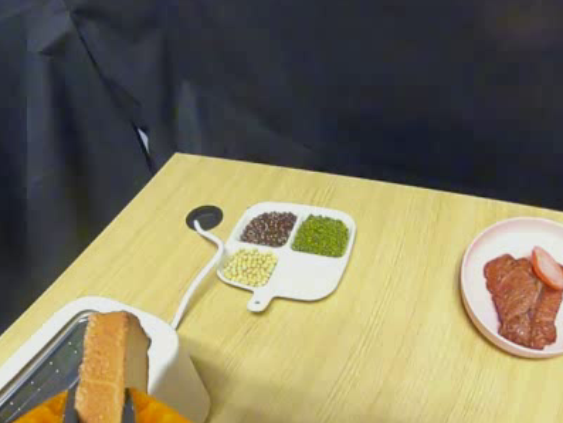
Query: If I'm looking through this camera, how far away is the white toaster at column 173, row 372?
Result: 0.32 metres.
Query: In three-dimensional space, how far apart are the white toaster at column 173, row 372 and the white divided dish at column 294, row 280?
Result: 0.27 metres.
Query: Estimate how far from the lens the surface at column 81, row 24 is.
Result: 0.94 metres.
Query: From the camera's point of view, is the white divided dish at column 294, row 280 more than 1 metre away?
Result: No.
